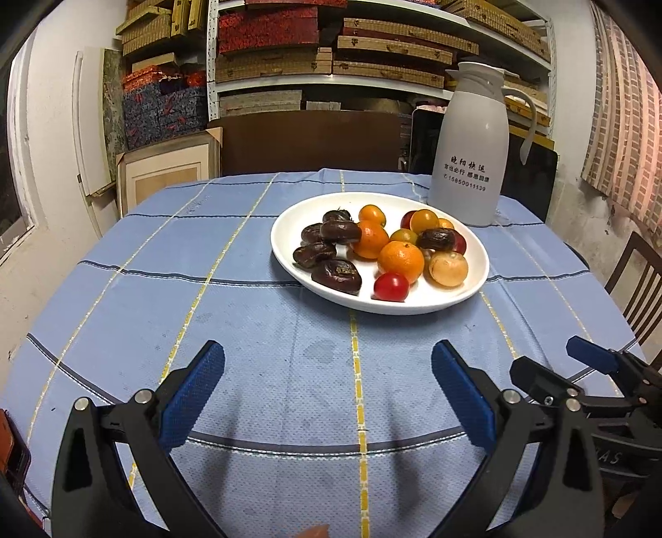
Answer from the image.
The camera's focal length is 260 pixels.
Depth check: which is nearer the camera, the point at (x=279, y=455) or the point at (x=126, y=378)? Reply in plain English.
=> The point at (x=279, y=455) is the nearer one.
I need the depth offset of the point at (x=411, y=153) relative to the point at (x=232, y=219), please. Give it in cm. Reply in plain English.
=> About 64.9 centimetres.
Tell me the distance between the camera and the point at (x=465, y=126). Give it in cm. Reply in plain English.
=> Roughly 31.9 centimetres.
